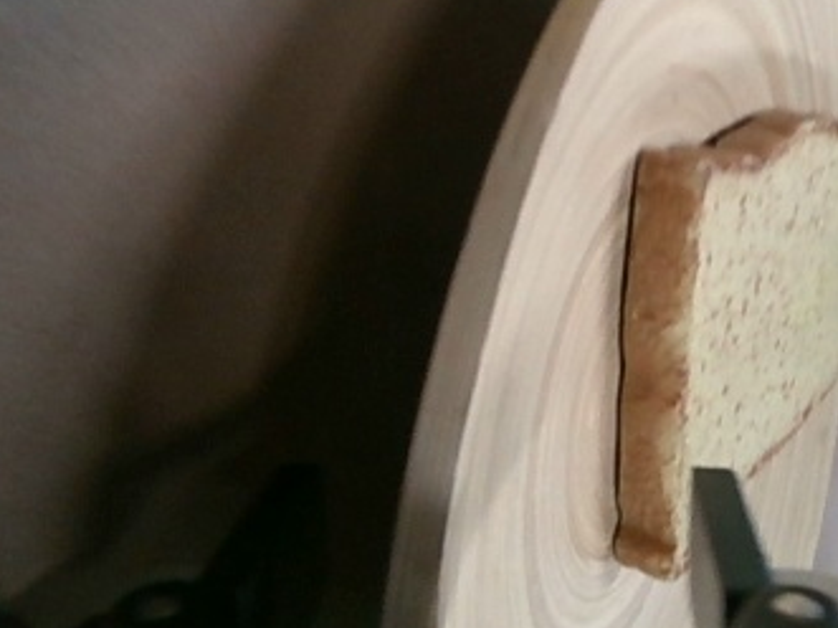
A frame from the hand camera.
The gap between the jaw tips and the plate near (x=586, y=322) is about 7.5 cm.
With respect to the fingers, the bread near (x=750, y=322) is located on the right.
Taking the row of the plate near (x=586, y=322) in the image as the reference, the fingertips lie below it.
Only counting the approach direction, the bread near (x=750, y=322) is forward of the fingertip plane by 11.8 cm.
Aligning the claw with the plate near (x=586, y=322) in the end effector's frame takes 1.5 cm right and 2.3 cm up.
